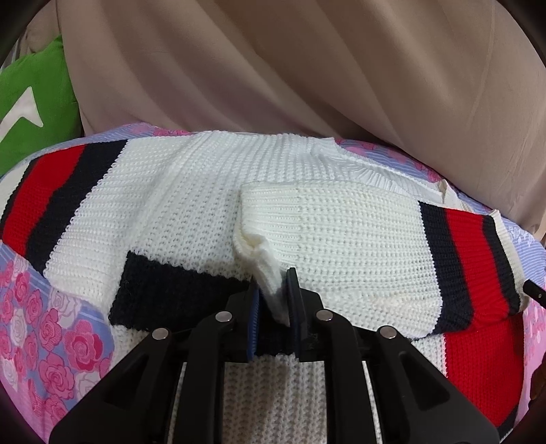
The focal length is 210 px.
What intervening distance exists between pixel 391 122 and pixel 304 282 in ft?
0.849

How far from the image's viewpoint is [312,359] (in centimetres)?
6.6

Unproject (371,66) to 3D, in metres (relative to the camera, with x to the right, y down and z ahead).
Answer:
(0.116, -0.181, 0.169)

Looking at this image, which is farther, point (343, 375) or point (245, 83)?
point (245, 83)

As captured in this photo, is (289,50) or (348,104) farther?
(348,104)

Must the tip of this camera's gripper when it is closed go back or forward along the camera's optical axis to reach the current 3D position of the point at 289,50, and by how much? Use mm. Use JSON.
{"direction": "forward", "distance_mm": 60}

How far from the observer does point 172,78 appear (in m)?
0.231

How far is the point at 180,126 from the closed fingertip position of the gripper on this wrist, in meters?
0.279

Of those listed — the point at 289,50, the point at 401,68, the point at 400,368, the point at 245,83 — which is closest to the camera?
the point at 400,368

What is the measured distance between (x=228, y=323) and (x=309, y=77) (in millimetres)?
276

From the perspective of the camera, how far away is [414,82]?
6.23 inches

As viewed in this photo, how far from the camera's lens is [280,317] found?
0.315 ft

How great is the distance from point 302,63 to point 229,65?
0.094 m

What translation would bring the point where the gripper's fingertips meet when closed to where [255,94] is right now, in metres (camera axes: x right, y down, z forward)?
(-0.020, -0.212, 0.118)

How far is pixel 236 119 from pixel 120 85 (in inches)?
8.74

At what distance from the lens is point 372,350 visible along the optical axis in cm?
6.3

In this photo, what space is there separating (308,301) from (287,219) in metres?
0.049

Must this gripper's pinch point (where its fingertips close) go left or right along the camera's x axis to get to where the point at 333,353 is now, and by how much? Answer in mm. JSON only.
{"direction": "right", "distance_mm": 21}

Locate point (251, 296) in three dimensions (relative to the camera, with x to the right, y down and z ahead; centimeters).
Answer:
(-0.9, 3.2, 9.1)

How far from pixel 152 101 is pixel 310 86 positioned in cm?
24.4

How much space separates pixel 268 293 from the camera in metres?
0.098

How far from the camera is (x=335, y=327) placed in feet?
0.228

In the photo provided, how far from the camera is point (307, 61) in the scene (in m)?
0.199

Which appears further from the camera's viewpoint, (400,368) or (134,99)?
(134,99)

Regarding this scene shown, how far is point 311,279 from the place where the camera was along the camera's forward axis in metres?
0.111

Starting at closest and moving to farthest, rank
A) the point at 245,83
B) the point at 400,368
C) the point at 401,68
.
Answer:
the point at 400,368 → the point at 401,68 → the point at 245,83

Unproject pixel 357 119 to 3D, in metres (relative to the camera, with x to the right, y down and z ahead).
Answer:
(0.123, -0.149, 0.254)
